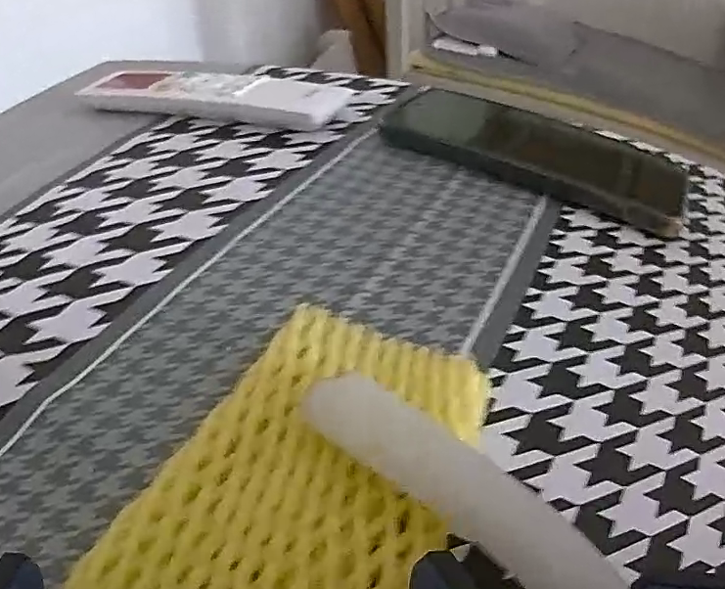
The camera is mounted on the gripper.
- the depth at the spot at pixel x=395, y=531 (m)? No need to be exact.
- about 0.13 m
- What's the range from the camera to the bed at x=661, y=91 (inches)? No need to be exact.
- about 53 in
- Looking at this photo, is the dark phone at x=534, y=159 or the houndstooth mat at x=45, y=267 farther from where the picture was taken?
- the dark phone
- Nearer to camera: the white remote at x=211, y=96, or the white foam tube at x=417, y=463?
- the white foam tube
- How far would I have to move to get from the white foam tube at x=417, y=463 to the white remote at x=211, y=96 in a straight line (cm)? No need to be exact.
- about 27 cm
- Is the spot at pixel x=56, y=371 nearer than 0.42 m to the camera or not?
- yes
